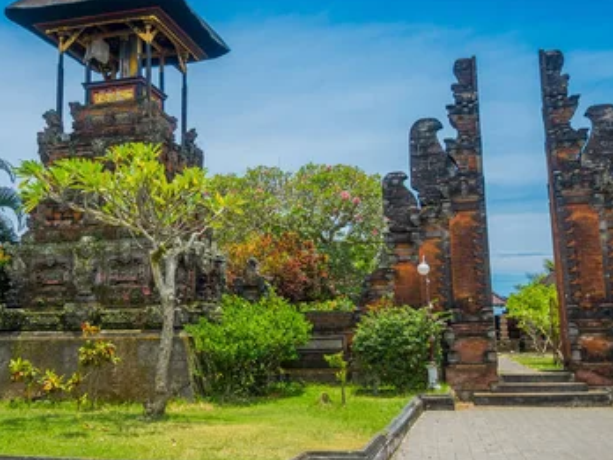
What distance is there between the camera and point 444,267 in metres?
18.2

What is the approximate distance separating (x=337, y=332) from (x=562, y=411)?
5.66 metres

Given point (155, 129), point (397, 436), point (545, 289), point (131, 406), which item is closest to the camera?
point (397, 436)

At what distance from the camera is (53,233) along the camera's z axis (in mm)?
16503

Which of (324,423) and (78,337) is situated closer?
(324,423)

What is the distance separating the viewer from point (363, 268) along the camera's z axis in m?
33.0

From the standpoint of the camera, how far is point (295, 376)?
18176 mm

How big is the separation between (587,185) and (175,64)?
10.9 metres

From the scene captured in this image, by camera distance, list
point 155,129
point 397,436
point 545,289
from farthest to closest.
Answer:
point 545,289
point 155,129
point 397,436

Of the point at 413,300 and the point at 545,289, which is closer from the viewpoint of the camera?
the point at 413,300

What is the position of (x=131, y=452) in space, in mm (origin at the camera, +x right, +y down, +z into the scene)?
(-1993, 2521, 8221)

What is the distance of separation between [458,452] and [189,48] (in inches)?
519

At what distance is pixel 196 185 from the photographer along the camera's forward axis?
1169cm

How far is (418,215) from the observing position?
18447 mm

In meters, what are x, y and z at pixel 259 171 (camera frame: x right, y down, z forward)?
(-2.23, -2.76, 34.64)

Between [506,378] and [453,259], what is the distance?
3.01 meters

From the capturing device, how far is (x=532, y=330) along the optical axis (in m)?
27.7

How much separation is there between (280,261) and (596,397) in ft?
44.7

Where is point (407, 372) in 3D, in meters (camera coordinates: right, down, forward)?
(2.22, 3.16, 16.42)

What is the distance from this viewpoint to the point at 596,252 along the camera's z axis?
17.8 metres

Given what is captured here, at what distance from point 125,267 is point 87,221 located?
155 centimetres

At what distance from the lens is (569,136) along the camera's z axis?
1825 centimetres

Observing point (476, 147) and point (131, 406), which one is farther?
point (476, 147)
